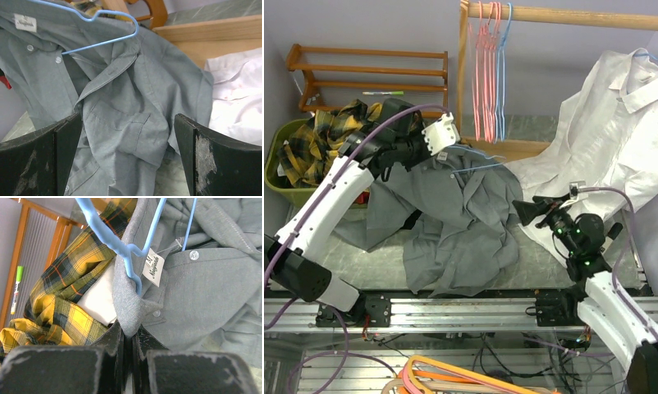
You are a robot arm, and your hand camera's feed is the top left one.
Estimate how far the white shirt @ (241, 90) sits to the left or right of the gripper tips. In cm, please.
right: 17
In gripper-forward terms, how far away is the white shirt @ (241, 90) from the tips? In cm, please. Digits only.
8
